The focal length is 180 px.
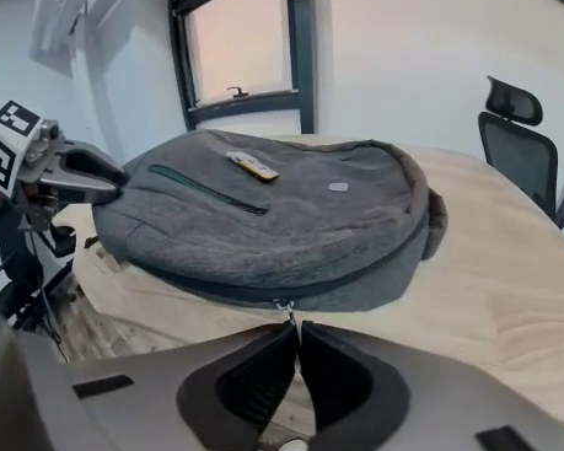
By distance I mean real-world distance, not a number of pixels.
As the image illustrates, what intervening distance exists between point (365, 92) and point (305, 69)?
0.301 metres

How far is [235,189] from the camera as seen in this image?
20.4 cm

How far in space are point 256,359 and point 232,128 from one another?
1298 millimetres

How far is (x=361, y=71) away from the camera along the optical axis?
66.9 cm

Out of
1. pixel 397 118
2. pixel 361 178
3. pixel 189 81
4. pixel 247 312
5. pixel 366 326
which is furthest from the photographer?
pixel 189 81

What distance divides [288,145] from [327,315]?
0.310 meters

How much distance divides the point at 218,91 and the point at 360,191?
4.272 feet

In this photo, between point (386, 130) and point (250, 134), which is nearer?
point (386, 130)

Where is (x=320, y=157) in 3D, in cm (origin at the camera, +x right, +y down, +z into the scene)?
(5.9, -10.7, 28.0)

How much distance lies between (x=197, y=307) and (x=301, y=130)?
96.2 centimetres

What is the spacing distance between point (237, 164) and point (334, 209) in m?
0.138

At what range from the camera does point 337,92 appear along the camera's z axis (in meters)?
0.771

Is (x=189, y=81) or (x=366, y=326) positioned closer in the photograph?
(x=366, y=326)

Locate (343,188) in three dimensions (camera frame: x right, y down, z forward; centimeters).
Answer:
(6.9, -4.2, 20.1)

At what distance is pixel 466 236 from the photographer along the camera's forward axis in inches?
6.16

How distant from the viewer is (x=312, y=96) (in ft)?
2.560

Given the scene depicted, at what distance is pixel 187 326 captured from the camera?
127 millimetres

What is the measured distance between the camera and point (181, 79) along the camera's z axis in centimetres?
100.8

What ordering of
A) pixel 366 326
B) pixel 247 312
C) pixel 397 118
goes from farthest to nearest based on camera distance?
pixel 397 118 → pixel 247 312 → pixel 366 326

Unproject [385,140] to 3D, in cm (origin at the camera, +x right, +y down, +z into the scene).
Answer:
(50.4, -42.9, 79.7)

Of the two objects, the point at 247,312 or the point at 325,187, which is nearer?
the point at 247,312

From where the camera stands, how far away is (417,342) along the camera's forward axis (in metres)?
0.091

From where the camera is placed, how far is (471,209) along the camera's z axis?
0.639 ft
